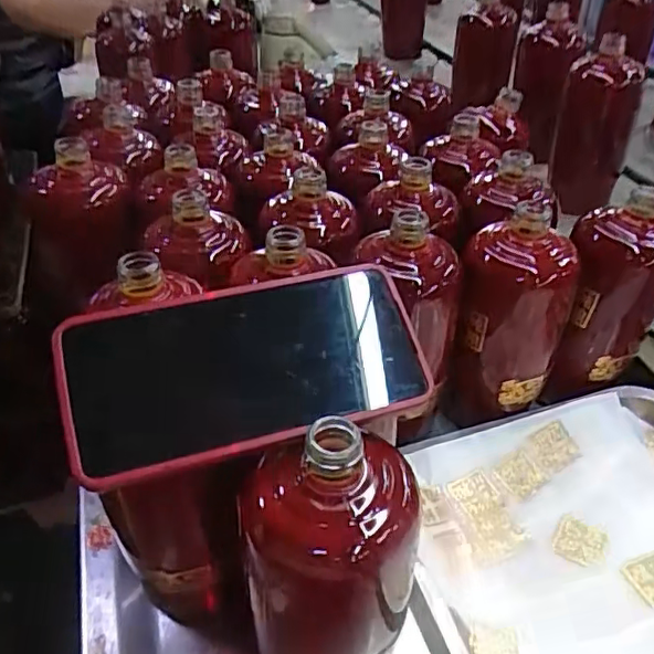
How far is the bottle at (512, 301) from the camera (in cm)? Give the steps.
Edge pixels: (530, 201), (501, 417)
Actual size ≈ 16.8 cm
Apparent size = √((530 - 501)² + (417 - 201)²) = 218 px
Focal length ≈ 640 px
Distance = focal length · actual size / apparent size = 640 · 16.8 / 218 = 49.3 cm
